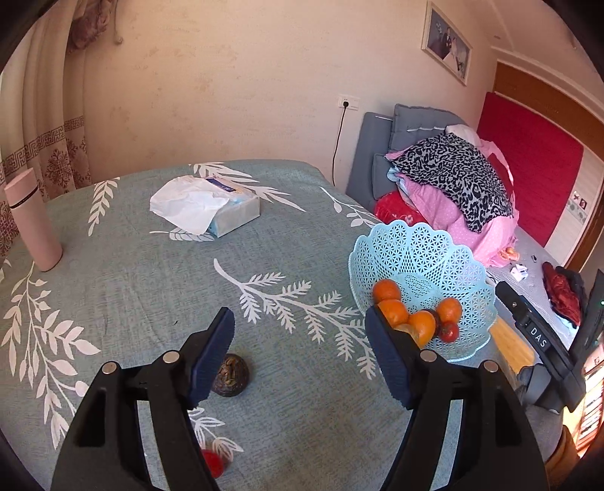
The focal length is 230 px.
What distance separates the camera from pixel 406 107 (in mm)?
1275

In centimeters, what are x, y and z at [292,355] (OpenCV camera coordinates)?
(-0.7, 10.8, 21.9)

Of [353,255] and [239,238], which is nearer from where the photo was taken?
[353,255]

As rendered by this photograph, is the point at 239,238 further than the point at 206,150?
No

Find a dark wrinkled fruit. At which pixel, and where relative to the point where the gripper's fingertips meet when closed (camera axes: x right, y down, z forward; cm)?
(231, 375), offset (-5.8, 7.3, 4.2)

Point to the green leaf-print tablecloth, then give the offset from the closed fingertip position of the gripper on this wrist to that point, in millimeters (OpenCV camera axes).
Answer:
[151, 287], offset (-184, 13, 114)

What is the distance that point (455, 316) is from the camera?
9.30 inches

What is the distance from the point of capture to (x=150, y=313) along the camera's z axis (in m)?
0.22

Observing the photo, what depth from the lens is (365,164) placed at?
61.10 inches

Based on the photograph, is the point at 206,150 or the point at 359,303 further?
the point at 206,150

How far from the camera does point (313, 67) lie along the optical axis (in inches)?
40.99

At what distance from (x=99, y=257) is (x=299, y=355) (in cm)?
31.8

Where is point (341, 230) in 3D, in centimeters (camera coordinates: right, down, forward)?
(7.3, -3.2, 39.8)

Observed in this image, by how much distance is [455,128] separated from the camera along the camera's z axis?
153.3cm

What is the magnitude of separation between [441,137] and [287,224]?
5.533ft

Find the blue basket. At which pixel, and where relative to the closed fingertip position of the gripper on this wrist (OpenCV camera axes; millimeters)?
(422, 249), offset (193, -34, 198)

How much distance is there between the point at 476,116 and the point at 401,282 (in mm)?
3621

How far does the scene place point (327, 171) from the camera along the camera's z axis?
158.3 cm

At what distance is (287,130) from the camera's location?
1241 mm

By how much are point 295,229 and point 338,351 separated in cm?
21.0

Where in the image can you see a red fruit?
(213, 463)
